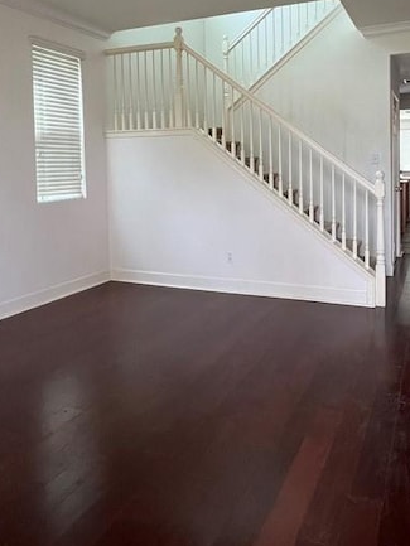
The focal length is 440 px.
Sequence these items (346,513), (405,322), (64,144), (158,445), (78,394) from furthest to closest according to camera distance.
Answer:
(64,144) → (405,322) → (78,394) → (158,445) → (346,513)

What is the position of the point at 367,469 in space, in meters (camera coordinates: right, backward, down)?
(0.69, -1.94, 0.79)

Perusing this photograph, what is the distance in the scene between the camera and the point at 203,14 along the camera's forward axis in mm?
3989

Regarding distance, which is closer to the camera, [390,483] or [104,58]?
[390,483]

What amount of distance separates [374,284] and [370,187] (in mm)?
877

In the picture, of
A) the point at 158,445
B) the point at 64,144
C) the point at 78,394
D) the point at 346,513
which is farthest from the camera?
the point at 64,144

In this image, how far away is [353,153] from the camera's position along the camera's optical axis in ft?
15.3

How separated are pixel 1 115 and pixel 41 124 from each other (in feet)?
1.51

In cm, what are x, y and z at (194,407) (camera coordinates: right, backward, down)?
(-2, -253, 67)

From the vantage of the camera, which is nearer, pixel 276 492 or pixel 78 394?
pixel 276 492

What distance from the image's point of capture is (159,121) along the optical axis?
191 inches

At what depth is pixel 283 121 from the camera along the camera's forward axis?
399 cm

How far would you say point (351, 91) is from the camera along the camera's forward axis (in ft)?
14.9

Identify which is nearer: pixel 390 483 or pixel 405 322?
pixel 390 483

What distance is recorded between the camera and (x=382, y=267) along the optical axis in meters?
3.77

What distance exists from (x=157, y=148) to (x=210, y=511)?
3665 mm

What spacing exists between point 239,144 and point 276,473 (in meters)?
3.85

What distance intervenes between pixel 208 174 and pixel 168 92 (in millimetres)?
1127

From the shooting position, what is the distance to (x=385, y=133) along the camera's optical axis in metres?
4.43

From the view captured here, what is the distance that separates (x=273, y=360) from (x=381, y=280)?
57.2 inches

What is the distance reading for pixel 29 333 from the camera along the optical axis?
382 centimetres

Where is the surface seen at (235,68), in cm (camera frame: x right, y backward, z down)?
(40, -554, -279)

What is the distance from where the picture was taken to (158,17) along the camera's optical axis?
4.12 m
